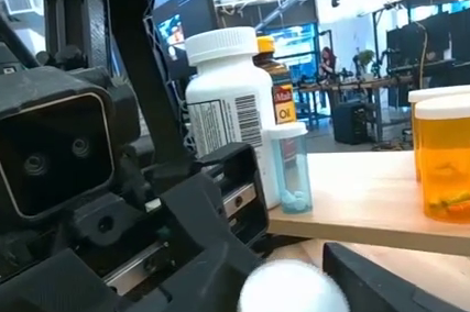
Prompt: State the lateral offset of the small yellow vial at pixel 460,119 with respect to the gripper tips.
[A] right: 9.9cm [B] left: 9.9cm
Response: [A] right: 9.9cm

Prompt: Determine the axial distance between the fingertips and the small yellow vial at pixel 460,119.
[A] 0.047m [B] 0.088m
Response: [B] 0.088m

